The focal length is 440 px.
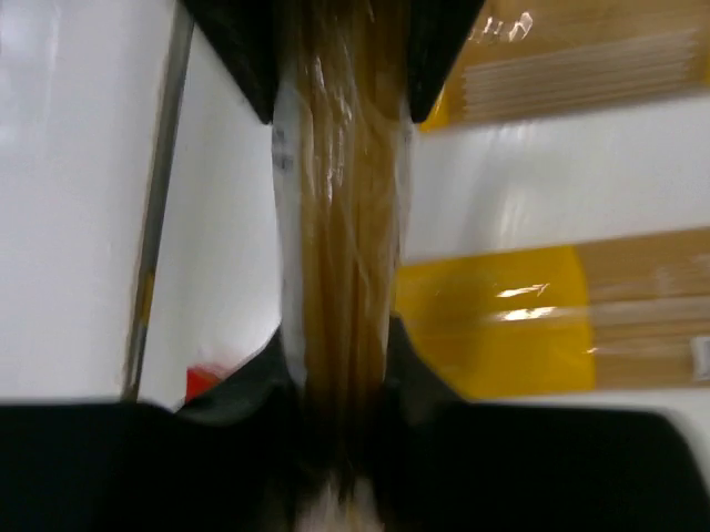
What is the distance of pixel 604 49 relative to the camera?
21.3cm

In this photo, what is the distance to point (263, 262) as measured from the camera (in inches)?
11.28

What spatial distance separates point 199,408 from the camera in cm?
6.7

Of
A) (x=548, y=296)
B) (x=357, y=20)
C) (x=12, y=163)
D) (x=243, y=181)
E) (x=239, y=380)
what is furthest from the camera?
(x=12, y=163)

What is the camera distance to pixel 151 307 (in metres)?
0.31

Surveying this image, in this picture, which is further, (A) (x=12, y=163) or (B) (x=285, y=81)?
(A) (x=12, y=163)

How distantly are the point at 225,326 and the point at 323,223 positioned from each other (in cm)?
24.5

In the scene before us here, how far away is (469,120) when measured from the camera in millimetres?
250

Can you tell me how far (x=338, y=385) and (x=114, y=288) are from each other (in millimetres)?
289

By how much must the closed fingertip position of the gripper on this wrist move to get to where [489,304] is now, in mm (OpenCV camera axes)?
(73, 3, 85)

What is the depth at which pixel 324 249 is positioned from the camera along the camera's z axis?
74 millimetres

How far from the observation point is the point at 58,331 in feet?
1.06

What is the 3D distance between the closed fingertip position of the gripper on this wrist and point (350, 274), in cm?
7.7

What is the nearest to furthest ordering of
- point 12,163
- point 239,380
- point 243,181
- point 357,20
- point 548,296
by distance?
point 357,20 < point 239,380 < point 548,296 < point 243,181 < point 12,163

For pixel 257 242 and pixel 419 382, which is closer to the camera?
pixel 419 382

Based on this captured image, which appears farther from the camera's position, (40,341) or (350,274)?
(40,341)

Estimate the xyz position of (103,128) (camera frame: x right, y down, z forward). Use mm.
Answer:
(-184, -95, 304)

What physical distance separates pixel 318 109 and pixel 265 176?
0.737 ft

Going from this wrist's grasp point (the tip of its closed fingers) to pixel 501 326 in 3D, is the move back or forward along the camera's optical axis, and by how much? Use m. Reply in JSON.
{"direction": "forward", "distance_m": 0.082}

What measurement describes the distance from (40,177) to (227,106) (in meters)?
0.16

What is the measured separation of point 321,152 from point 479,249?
0.651 ft

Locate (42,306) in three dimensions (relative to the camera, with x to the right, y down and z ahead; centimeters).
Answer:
(-24.4, 3.3, 32.6)

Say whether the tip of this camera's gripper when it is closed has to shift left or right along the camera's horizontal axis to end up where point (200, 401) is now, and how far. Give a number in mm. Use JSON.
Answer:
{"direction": "left", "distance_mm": 22}

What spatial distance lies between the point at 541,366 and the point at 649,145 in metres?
0.13

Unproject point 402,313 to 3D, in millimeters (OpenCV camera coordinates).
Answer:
(21, 29, 249)

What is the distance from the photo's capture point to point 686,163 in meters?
0.23

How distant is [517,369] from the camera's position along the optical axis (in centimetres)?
23.4
